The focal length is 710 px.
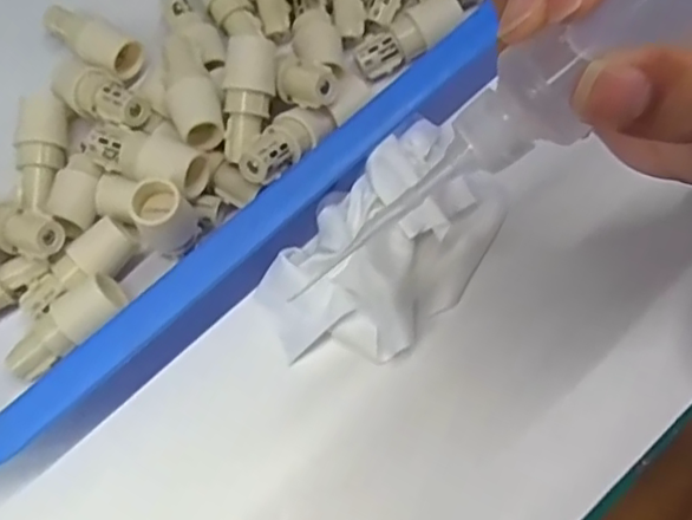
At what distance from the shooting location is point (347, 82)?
328 millimetres

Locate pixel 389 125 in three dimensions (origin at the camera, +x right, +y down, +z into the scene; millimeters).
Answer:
(18, -57, 303)

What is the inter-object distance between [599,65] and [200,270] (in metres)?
0.190

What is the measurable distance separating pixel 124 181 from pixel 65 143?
42 millimetres

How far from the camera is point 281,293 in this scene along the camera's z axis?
0.307 meters

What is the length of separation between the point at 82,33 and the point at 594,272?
265 millimetres

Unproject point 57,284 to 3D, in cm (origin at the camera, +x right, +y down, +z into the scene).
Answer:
(-12.2, 1.0, 30.1)

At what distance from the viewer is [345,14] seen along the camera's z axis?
347mm

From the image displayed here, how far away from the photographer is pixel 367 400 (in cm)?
30.5

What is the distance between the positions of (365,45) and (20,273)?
0.620 ft

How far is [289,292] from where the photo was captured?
1.004ft

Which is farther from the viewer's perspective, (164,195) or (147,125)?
(147,125)

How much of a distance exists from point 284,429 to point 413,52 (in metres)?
0.186

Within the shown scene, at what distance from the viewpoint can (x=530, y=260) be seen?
0.311 m

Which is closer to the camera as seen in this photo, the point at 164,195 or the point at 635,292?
the point at 164,195

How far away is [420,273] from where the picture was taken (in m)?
0.315

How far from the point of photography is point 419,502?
29.6cm

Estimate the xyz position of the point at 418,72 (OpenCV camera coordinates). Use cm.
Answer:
(3.1, -8.0, 30.3)

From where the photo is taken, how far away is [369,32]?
13.83 inches

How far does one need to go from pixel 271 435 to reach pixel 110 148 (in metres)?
0.140
